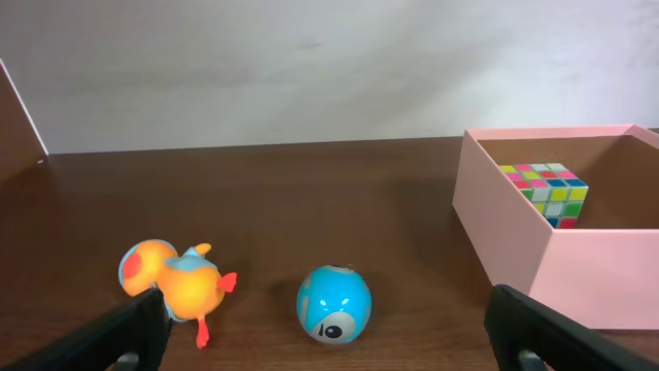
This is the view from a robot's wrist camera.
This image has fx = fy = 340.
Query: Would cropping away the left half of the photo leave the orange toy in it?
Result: no
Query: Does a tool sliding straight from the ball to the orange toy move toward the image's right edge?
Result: no
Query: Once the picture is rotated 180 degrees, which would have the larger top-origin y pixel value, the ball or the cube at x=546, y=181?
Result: the cube
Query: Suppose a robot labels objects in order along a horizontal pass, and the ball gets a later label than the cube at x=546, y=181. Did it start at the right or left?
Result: right
